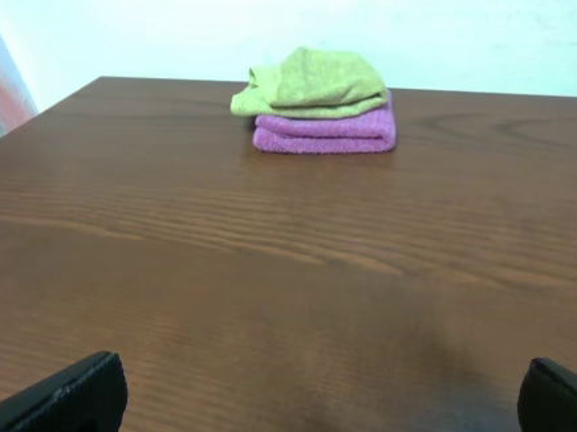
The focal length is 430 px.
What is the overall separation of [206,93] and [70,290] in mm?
368

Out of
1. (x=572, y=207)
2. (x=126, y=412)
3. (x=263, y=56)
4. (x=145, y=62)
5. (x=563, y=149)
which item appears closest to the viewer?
(x=126, y=412)

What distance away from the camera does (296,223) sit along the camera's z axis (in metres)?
0.373

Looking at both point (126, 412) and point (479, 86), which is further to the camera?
point (479, 86)

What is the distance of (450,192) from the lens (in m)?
0.385

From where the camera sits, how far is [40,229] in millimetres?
403

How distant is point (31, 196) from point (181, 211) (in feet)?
0.547

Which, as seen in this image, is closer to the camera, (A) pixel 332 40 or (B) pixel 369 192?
(B) pixel 369 192

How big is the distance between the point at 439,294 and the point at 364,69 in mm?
297

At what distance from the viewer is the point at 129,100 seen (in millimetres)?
626

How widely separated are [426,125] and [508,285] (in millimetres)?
247

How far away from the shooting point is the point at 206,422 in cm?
24.3

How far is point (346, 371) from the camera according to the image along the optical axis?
0.258m

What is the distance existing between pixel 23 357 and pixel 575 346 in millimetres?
354

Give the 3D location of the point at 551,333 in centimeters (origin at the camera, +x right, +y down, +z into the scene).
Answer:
(16.7, 7.5, 26.0)

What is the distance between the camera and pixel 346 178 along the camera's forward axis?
1.380 feet

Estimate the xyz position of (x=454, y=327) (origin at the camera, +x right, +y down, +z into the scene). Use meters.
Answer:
(0.108, 0.073, 0.272)

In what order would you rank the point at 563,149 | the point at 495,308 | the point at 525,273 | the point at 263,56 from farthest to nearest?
1. the point at 263,56
2. the point at 563,149
3. the point at 525,273
4. the point at 495,308

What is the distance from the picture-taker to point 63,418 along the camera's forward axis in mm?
77

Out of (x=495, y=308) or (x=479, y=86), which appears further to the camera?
(x=479, y=86)

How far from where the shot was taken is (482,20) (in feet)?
1.709

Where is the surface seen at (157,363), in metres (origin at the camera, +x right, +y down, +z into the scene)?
(-0.083, 0.094, 0.278)

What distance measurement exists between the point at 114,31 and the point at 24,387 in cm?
56.7
